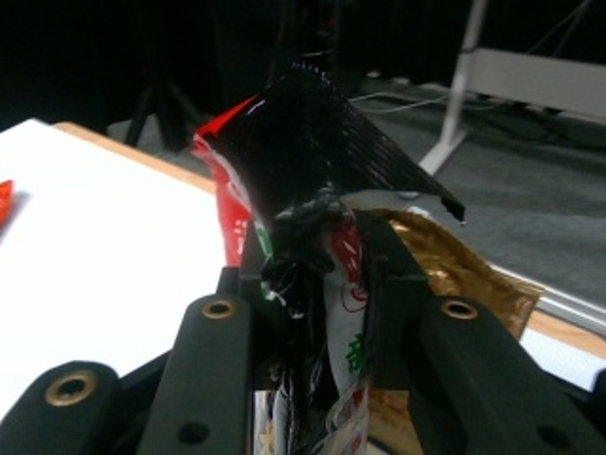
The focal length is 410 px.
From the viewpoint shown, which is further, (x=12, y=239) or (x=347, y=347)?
(x=12, y=239)

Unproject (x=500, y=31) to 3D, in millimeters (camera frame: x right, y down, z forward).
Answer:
(744, -741, 1601)

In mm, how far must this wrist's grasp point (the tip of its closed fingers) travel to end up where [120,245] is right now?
361

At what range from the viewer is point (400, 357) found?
0.270 feet

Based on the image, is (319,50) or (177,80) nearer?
(177,80)

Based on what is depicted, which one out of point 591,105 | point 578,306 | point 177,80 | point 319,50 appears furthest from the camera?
point 319,50

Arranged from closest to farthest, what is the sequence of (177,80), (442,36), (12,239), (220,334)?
1. (220,334)
2. (12,239)
3. (177,80)
4. (442,36)

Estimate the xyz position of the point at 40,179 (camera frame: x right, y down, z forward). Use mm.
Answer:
(-342, -63, 511)

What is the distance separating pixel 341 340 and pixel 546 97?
1591mm

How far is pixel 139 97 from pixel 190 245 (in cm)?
140.3

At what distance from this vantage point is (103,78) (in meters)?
1.44

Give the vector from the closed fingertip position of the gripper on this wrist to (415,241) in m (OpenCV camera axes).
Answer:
(0.041, -0.001, 0.044)

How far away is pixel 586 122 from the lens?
5.963ft

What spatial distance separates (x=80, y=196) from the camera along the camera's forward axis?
18.98 inches

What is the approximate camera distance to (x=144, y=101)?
153.9 centimetres

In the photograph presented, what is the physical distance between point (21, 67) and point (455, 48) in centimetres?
171.5

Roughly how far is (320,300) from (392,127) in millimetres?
1829

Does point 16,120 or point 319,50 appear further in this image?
point 319,50

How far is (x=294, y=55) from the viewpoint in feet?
4.89

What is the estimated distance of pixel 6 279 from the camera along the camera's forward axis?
0.39 metres

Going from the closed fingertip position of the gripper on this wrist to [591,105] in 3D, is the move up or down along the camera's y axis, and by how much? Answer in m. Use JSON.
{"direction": "up", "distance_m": 0.385}

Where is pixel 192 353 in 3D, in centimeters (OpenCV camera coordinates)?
(-1.7, 1.9, 6.1)

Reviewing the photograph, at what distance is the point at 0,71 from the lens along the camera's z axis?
1.12 meters

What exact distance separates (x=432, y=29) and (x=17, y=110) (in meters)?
1.69

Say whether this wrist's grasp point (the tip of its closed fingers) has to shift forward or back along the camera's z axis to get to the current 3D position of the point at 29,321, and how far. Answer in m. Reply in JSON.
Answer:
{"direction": "forward", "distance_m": 0.236}

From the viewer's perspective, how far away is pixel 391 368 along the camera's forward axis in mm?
83

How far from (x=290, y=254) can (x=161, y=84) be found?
5.378 ft
